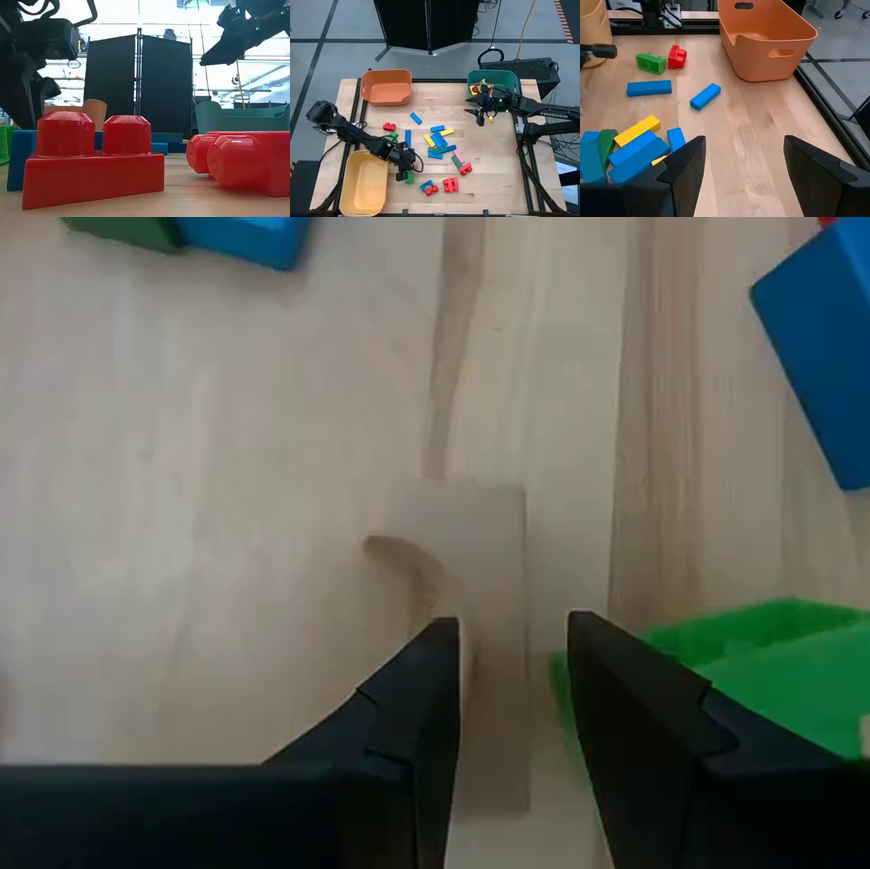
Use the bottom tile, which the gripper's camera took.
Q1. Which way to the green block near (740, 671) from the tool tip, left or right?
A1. The green block near (740, 671)? right.

